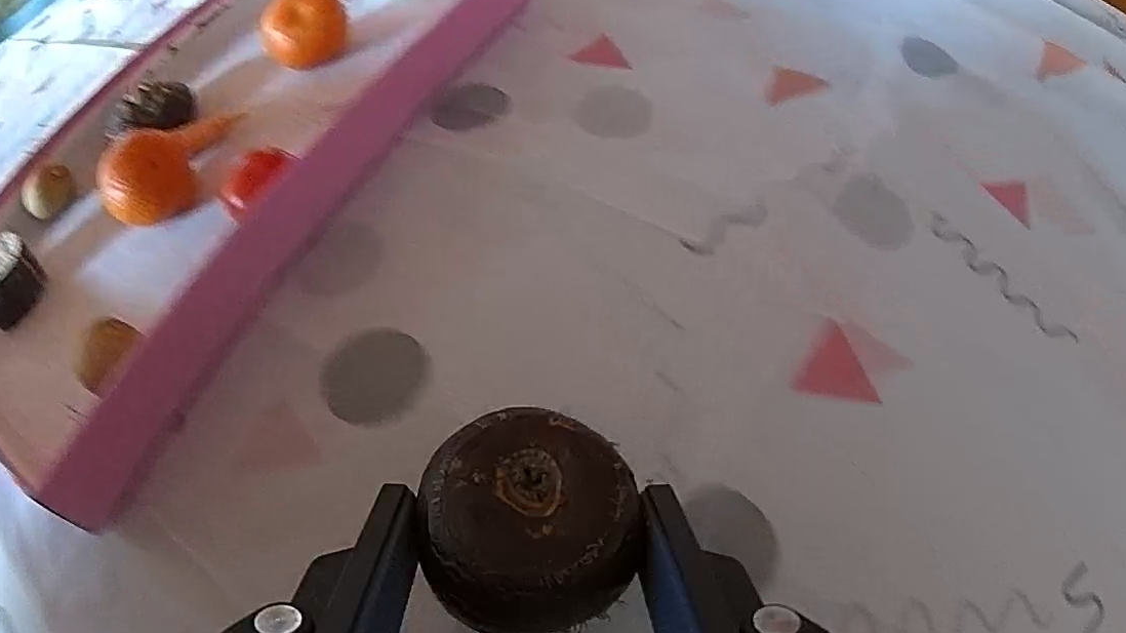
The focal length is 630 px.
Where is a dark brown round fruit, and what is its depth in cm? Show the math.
Location: (529, 503)
Opposite edges: (422, 525), (642, 519)
Size in pixels = sqrt((642 - 422)^2 + (525 - 519)^2) = 220 px
Actual size: about 3.8 cm
Distance from the camera = focal length * actual size / size in pixels = 630 * 3.8 / 220 = 10.9 cm
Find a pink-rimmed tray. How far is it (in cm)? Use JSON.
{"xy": [404, 21], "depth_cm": 28.2}
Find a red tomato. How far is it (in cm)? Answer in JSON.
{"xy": [256, 169], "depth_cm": 19.3}
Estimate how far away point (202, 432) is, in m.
0.168
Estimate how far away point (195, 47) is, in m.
0.303
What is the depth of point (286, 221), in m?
0.189
